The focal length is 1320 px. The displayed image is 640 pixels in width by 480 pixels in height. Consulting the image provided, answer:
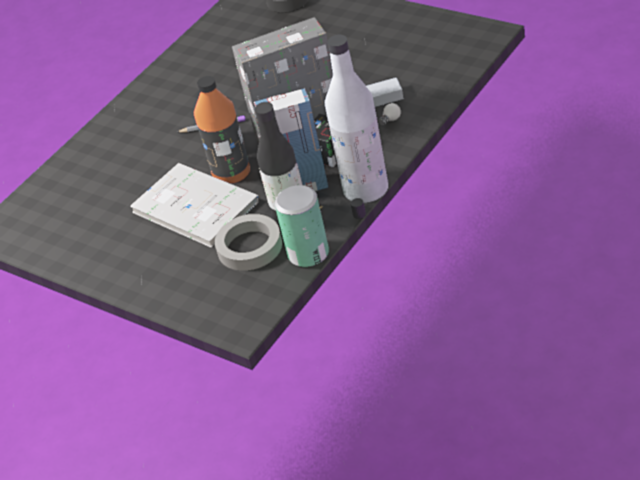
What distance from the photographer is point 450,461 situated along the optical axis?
9.110 feet

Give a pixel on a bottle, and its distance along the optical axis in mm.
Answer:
(274, 156), 2081 mm

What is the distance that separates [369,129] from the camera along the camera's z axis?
6.902 feet

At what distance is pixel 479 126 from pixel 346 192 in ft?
4.693

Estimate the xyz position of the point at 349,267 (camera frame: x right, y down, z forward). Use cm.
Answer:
(7.3, 6.8, 325.1)

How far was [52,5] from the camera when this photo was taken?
4.392 m

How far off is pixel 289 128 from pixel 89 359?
123.9 cm

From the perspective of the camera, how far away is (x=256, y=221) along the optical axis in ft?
7.126

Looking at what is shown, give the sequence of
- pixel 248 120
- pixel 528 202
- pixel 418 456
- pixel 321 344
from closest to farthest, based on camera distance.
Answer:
1. pixel 248 120
2. pixel 418 456
3. pixel 321 344
4. pixel 528 202

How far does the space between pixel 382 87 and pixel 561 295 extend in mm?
914

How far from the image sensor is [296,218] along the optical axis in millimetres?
2031

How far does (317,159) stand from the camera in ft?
7.201

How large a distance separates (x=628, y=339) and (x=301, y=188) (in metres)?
1.169

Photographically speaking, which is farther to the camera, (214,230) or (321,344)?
(321,344)

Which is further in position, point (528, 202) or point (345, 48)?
point (528, 202)

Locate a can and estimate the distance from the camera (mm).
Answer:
(302,225), 2042 mm

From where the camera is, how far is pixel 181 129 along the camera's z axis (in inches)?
95.57

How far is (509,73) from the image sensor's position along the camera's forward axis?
3.708 m

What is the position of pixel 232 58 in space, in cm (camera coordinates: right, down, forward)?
(-17.0, -35.2, 256.6)
